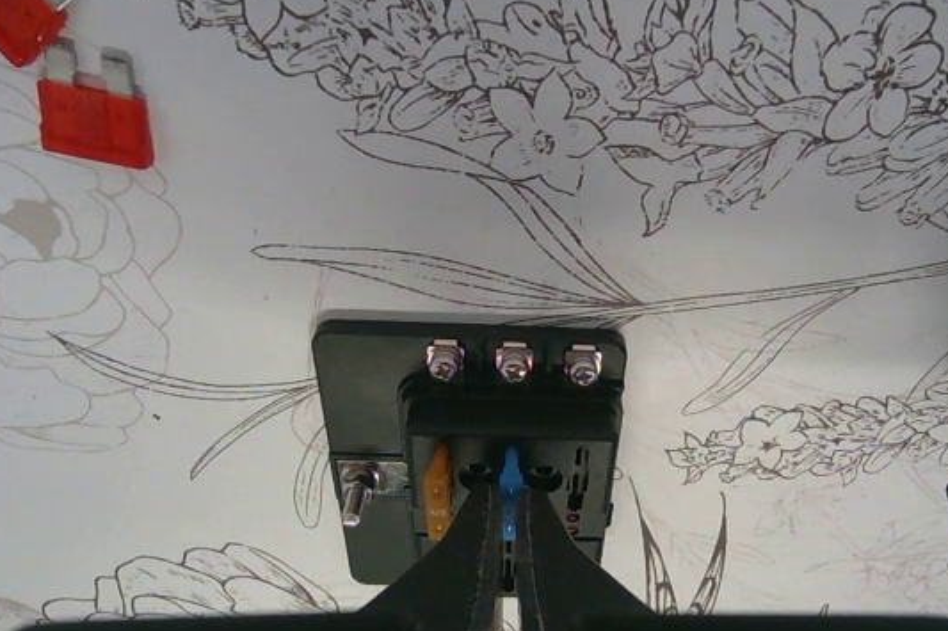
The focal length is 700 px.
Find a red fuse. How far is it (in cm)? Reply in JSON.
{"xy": [89, 121], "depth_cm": 12.8}
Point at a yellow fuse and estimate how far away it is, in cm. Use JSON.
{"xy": [438, 480], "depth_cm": 15.5}
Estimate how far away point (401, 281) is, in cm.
15.1
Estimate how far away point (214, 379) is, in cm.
16.7
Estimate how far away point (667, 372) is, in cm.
16.4
